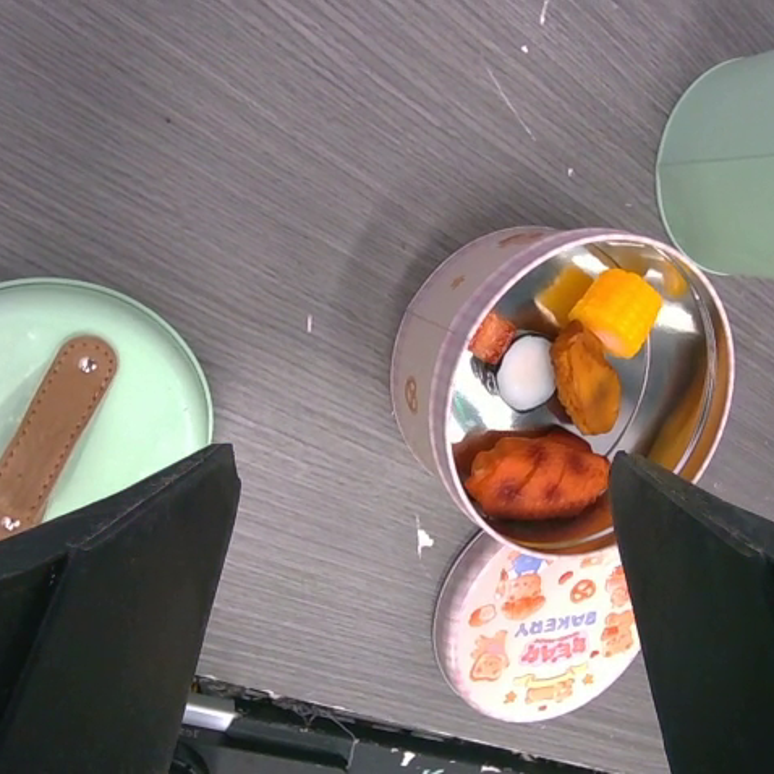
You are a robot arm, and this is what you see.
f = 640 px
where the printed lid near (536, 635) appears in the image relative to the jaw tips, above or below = below
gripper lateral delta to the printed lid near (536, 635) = 5.8cm right
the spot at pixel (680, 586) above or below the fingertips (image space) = below
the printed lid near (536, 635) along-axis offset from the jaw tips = 3.0cm
